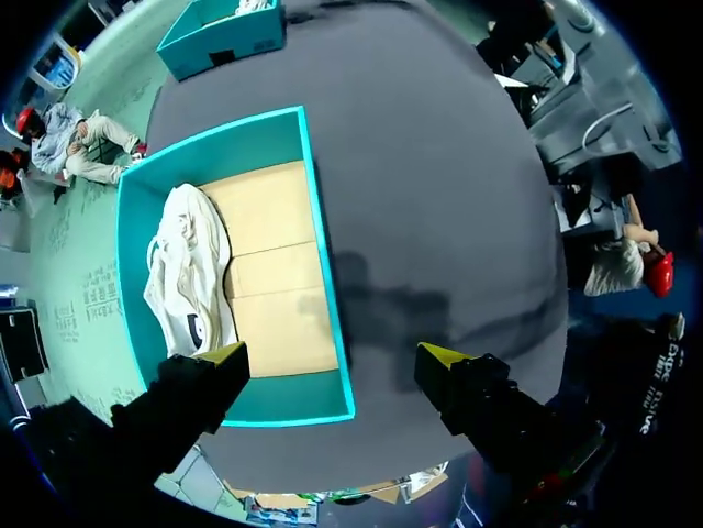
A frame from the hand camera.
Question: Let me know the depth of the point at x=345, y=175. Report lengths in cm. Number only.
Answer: 37.5

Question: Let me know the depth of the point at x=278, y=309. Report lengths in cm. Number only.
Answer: 35.2

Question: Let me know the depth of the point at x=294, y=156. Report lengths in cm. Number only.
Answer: 34.3

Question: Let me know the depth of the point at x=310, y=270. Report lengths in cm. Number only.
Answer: 35.6

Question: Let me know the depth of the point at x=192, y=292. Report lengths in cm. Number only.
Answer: 25.1

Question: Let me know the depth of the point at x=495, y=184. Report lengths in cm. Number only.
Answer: 39.6

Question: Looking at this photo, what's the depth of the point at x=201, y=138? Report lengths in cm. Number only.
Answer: 22.4

